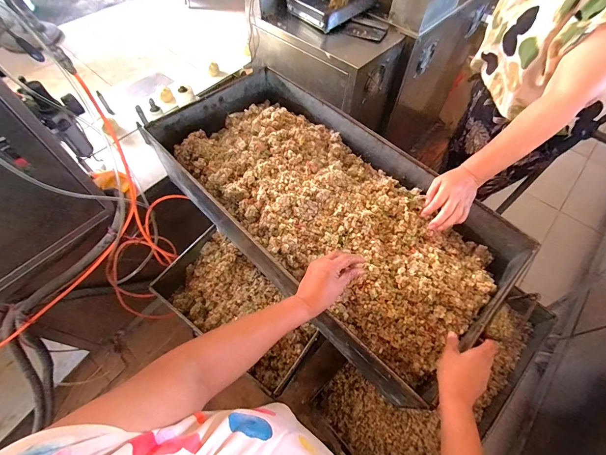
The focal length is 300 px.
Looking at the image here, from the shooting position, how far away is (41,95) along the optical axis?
2.265 feet

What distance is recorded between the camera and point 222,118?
929 millimetres

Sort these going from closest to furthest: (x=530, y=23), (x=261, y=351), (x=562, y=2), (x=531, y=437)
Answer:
(x=261, y=351), (x=562, y=2), (x=530, y=23), (x=531, y=437)

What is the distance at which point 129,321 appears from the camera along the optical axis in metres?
1.37

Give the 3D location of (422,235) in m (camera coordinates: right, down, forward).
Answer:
(0.267, 0.018, 0.671)

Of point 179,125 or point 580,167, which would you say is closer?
point 179,125

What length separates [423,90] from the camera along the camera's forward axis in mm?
1768

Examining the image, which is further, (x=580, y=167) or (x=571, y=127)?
(x=580, y=167)

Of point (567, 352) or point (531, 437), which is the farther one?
point (567, 352)

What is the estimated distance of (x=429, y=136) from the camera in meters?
2.04

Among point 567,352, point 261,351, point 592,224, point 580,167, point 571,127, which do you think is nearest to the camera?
point 261,351

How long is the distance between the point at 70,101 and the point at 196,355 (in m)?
0.74

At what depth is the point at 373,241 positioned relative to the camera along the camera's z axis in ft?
2.13

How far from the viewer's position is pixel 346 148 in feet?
2.77

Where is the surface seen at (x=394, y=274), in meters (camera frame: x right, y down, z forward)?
(0.189, 0.098, 0.619)

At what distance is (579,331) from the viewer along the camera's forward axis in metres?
1.18

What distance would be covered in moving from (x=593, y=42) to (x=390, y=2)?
680 millimetres

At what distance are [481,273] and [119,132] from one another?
1182mm

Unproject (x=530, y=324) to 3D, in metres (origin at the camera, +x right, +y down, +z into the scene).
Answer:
(0.881, 0.375, 1.158)

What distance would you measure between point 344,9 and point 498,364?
1.35m

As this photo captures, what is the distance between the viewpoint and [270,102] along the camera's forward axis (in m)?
0.99

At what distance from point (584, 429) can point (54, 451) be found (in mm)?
1305

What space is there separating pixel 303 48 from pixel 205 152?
54.3 cm
